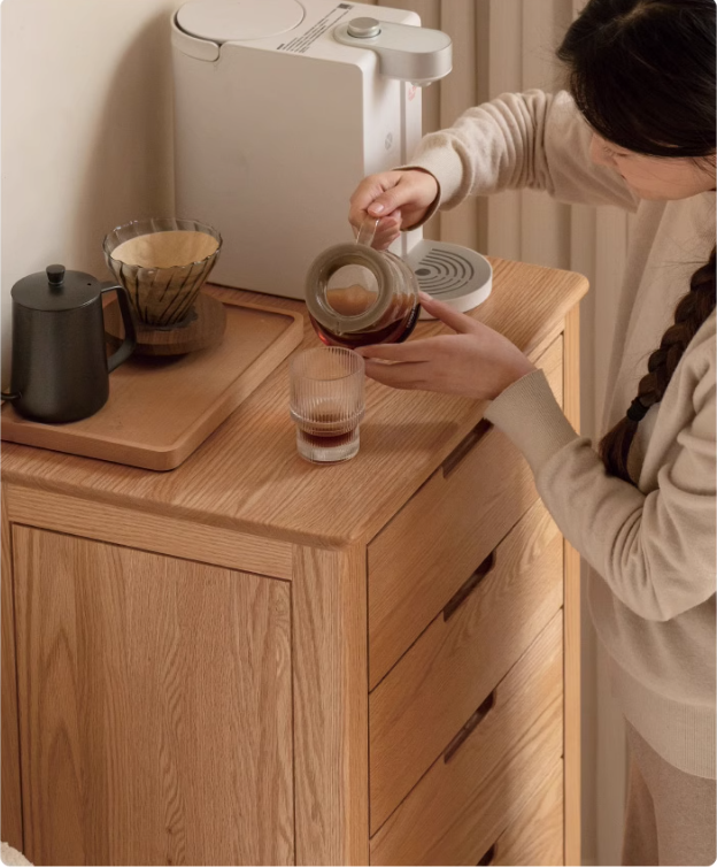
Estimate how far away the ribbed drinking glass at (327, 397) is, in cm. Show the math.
Edge pixels: (327, 345), (327, 463)
Physical span ~ 10.9 cm
Apparent span = 463 - 345 = 118 px
Focal length ~ 2330 px
Depth = focal length * physical span / apparent span = 2330 * 10.9 / 118 = 215.2 cm
